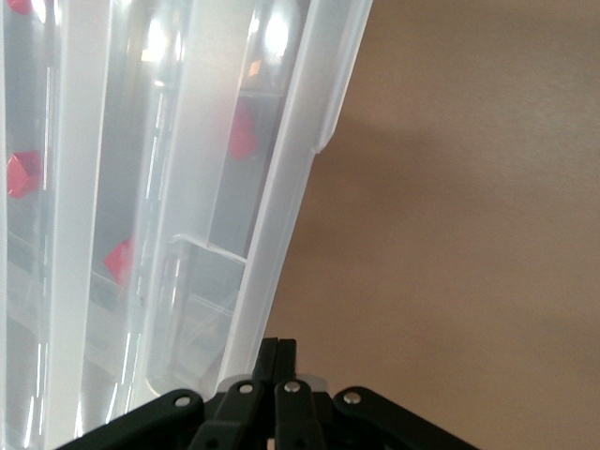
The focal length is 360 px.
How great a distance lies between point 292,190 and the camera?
17.1 cm

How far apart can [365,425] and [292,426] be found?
2.2 cm

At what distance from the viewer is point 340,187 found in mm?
298

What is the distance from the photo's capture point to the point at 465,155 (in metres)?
0.262

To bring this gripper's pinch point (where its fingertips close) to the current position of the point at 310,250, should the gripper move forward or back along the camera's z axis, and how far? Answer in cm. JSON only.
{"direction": "forward", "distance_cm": 15.6}

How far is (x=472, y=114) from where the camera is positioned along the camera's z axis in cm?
25.5

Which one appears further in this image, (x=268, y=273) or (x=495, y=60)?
(x=495, y=60)

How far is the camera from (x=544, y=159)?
248 mm

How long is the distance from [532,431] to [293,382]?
286 millimetres

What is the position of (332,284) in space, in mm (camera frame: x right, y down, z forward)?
(26, 51, 321)

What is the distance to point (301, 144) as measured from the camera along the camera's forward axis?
16.5cm

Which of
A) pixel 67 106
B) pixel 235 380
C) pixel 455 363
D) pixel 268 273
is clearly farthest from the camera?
pixel 455 363

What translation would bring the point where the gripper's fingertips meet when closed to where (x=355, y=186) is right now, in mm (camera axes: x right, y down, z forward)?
(54, -92, 130)

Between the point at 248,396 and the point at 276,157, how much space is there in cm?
9.9

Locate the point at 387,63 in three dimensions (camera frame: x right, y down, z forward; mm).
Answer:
(62, -119, 263)

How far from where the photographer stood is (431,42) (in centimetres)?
25.1

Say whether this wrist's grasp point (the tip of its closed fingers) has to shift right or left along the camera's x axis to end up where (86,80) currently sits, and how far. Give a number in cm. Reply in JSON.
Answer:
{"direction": "left", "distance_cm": 12.7}

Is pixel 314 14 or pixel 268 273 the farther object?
pixel 268 273

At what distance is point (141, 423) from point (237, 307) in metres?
0.091

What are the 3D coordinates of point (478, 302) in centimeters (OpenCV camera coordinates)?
(13.9, 6.0, 28.6)

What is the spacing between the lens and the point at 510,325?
0.282 meters

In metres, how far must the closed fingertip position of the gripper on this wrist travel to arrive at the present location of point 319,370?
0.195

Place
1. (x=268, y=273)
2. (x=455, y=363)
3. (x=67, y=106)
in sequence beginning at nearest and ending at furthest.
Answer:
(x=268, y=273) → (x=67, y=106) → (x=455, y=363)

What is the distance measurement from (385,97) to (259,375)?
21.9 cm

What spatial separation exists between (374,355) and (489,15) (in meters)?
0.275

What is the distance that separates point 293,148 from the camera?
0.164 meters
